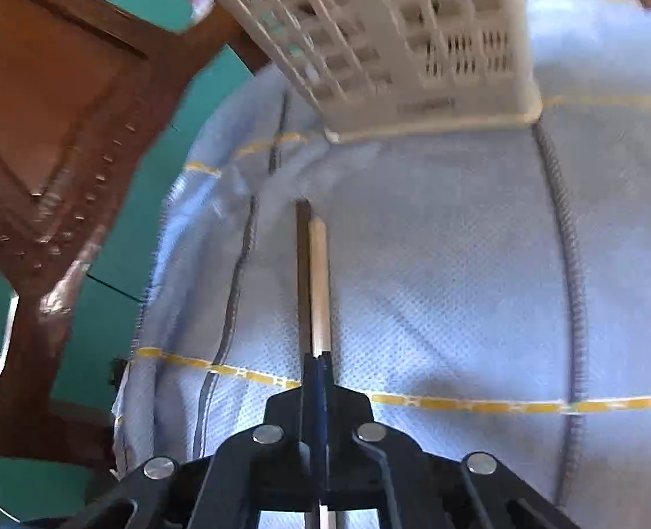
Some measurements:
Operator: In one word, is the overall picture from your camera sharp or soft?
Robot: Soft
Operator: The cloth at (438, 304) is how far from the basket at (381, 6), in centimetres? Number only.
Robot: 13.2
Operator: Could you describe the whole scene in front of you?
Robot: My black gripper reaches in from the bottom over a pale blue-grey textured sheet with yellow lines and dark seams, with a dark stick and a pale stick side by side at its jaws. A cream-coloured plastic basket with slotted sides sits at the top. On the left there is carved, reddish-brown wooden furniture over a green floor.
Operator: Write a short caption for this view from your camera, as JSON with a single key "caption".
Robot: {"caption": "A black gripper beside a dark stick and a pale stick on a blue-grey sheet, near a cream plastic basket"}
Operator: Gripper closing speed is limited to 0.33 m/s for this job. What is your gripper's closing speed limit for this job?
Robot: 0.33 m/s
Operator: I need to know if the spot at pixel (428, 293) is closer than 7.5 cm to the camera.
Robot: Nope.
